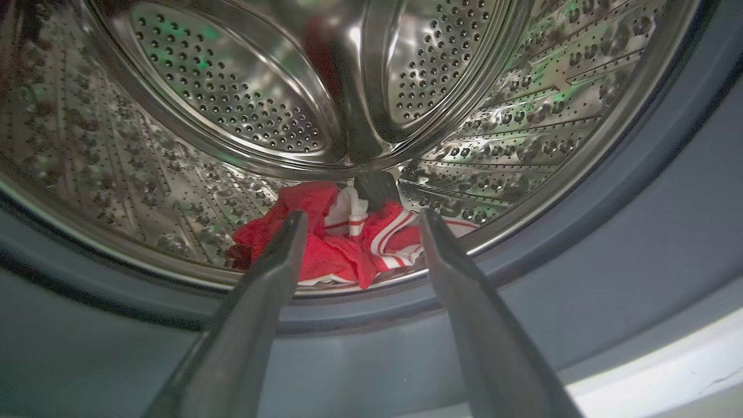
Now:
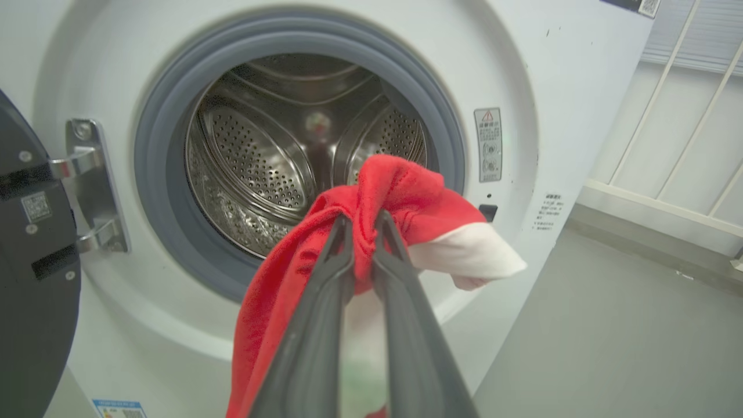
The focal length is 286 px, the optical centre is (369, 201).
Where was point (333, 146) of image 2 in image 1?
[354, 29]
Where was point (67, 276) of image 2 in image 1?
out of view
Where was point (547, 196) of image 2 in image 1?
out of view
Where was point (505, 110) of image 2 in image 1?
out of view
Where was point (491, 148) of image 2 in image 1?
out of view
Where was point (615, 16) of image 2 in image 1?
out of view
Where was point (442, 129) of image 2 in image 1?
out of view
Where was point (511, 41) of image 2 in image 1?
out of view
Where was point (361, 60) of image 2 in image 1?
out of view
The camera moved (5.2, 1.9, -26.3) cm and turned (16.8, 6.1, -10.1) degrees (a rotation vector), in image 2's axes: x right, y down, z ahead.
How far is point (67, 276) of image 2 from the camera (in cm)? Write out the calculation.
Match in image 1: out of view, so can't triangulate
Depth ≈ 24.9 cm
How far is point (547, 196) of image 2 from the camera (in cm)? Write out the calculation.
Match in image 1: out of view, so can't triangulate
Depth ≈ 31.8 cm
